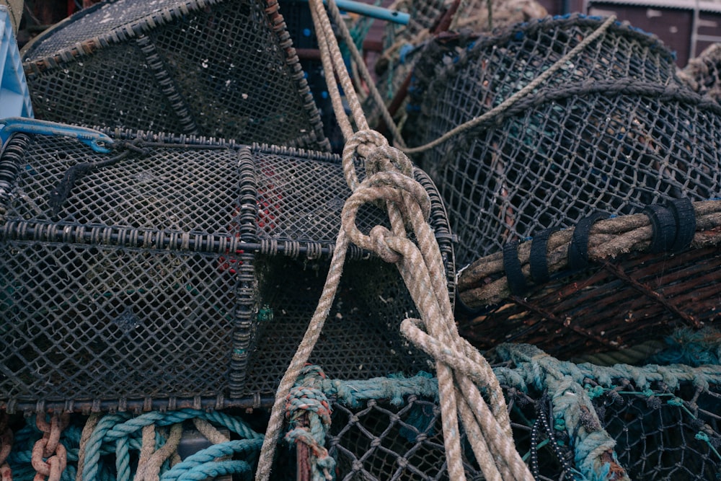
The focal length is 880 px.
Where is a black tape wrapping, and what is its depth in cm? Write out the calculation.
Position in the image: (582, 241)
Opposite edges: (571, 269), (594, 212)
Size in the image = √((594 - 571)² + (269 - 212)²) = 61 px
True size ≈ 7.5 cm
Distance = focal length · true size / size in the image = 880 · 7.5 / 61 = 108.2 cm
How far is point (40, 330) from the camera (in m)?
0.997
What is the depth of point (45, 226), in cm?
99.1
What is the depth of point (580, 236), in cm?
107.5
